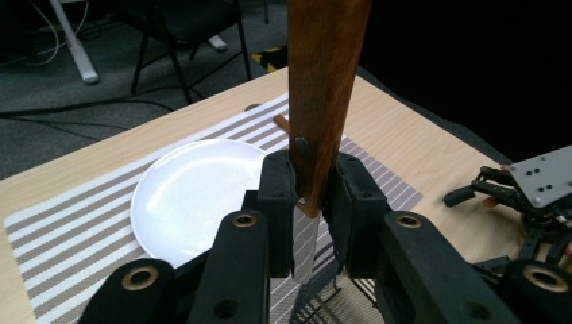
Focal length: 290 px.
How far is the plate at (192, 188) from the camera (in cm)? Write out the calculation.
Physical span ≈ 18.4 cm
Edge pixels: (145, 250), (232, 141)
Span in pixels = √((232 - 145)² + (250 - 141)²) = 139 px
Distance = focal length · physical span / span in pixels = 290 · 18.4 / 139 = 38.4 cm
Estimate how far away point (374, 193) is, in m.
0.078
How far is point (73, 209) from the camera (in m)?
0.359
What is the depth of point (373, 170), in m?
0.446
